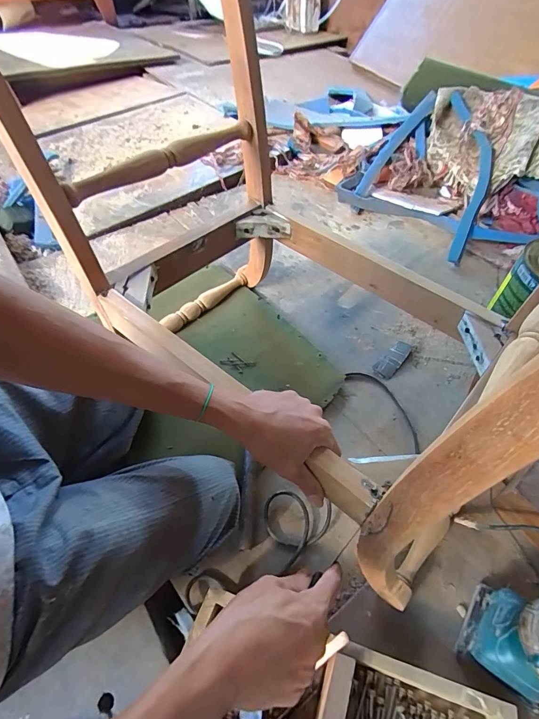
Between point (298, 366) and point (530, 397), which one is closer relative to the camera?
point (530, 397)

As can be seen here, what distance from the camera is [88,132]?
4.694 feet

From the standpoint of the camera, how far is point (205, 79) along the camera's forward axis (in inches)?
68.73

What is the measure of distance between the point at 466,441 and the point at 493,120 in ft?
4.11

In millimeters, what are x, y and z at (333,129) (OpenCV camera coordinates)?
(227, -769, 1306)

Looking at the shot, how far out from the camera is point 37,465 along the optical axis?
0.45 metres

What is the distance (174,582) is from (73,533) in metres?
0.21

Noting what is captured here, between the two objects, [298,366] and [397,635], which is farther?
[298,366]

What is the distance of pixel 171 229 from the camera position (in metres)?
1.07

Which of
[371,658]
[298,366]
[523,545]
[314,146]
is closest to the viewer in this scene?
[371,658]

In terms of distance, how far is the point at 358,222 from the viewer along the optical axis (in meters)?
1.10

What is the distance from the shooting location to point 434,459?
0.789ft

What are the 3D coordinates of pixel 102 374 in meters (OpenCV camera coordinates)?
(-0.135, 0.014, 0.324)

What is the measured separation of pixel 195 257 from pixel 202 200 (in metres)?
0.54

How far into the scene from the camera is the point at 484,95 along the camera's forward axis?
3.651 ft

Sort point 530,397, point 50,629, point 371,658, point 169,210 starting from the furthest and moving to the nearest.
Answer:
1. point 169,210
2. point 371,658
3. point 50,629
4. point 530,397

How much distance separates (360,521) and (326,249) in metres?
0.46

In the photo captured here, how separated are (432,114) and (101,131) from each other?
1.10 metres

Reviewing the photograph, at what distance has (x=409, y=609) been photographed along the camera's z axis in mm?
470

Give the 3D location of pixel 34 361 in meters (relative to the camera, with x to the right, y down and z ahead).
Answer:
(-0.177, 0.004, 0.307)

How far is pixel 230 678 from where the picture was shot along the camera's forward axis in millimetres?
238

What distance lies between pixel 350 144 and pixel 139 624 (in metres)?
1.41

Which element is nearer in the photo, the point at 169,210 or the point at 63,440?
the point at 63,440
